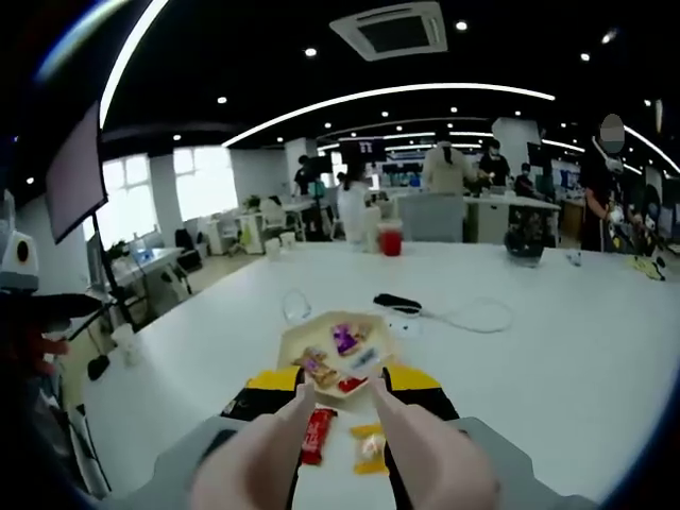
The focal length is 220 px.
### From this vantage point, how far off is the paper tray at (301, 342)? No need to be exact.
Approximately 41cm.

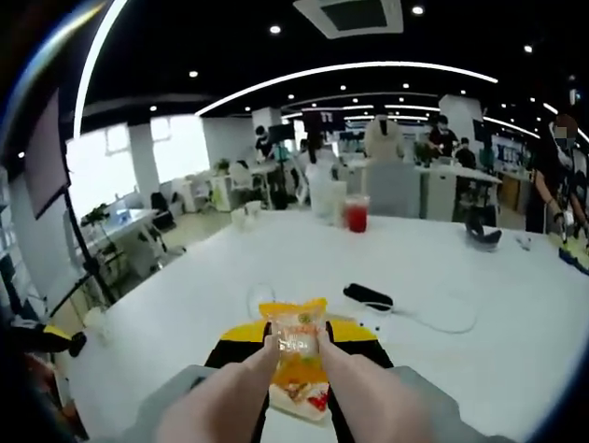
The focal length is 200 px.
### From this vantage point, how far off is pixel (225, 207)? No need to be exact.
Approximately 385cm.

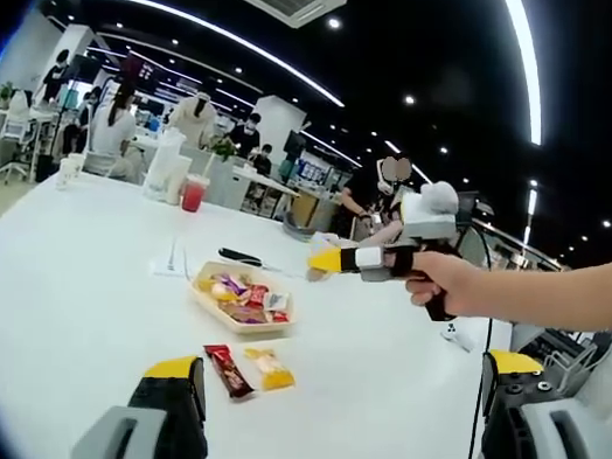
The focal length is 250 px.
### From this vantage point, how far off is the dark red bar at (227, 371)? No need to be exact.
Approximately 27cm.

